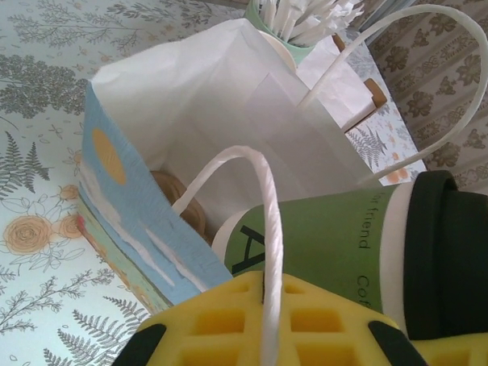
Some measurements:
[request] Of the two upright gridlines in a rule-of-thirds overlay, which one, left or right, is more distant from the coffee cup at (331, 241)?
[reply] left
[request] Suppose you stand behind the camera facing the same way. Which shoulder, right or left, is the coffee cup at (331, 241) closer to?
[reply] right
